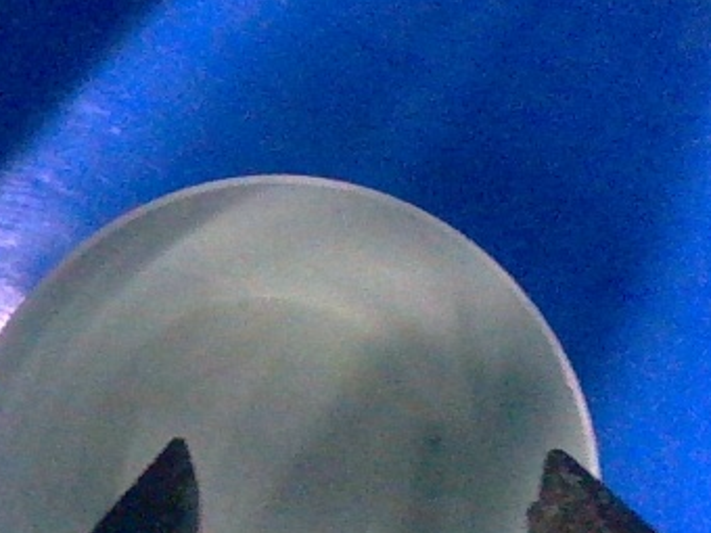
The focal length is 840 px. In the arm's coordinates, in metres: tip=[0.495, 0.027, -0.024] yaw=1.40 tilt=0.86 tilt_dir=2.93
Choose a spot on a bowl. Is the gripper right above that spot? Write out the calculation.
Bowl: at (256, 452)
Spot straight below the gripper: (311, 516)
Error right in the image ≈ -0.013 m
Error up in the image ≈ 0.014 m
Image right, in the arm's axes = (cos(yaw), sin(yaw)) = (cos(1.40), sin(1.40)) = (0.170, 0.985)
Image up, in the arm's axes = (-sin(yaw), cos(yaw)) = (-0.985, 0.170)
Move = error right * image right + error up * image up = -0.013 * (0.170, 0.985) + 0.014 * (-0.985, 0.170) = (-0.016, -0.010) m
New position = tip + move = (0.495, 0.027) + (-0.016, -0.010) = (0.479, 0.017) m
Length of the move = sqrt((-0.016)^2 + (-0.010)^2) = 0.019 m
Lined up (within 0.02 m)? 0.019 < 0.02, so yes
